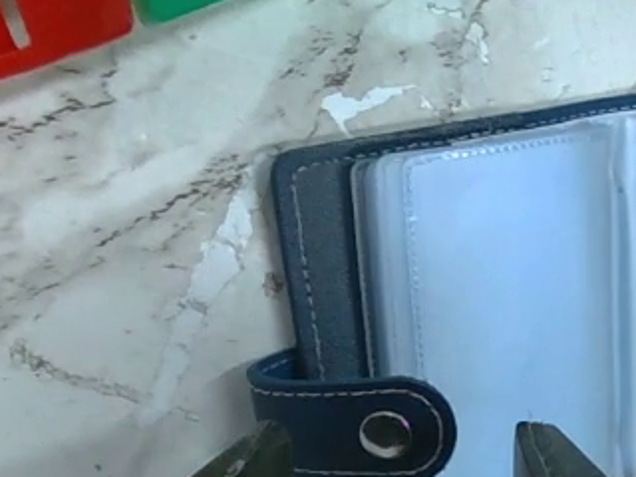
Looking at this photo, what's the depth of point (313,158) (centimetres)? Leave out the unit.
17.2

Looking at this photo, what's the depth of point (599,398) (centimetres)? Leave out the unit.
20.1

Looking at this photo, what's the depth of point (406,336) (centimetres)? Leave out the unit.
17.9

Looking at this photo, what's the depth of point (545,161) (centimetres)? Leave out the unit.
18.6

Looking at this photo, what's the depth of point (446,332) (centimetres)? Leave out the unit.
18.3

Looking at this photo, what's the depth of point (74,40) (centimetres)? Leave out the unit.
12.8

